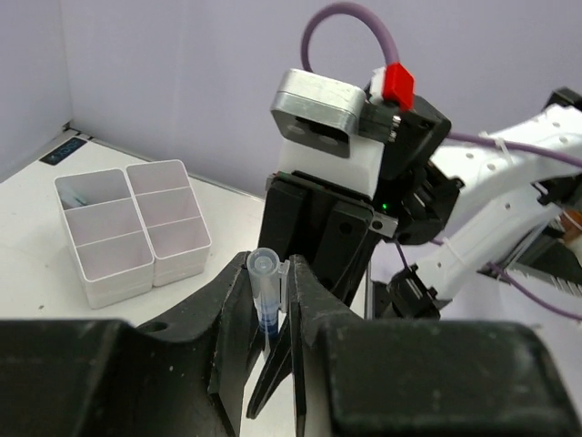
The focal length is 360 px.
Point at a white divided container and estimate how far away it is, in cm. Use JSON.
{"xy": [173, 218], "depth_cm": 59.6}
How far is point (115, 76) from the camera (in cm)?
74.6
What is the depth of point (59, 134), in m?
0.80
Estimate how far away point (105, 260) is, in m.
0.52
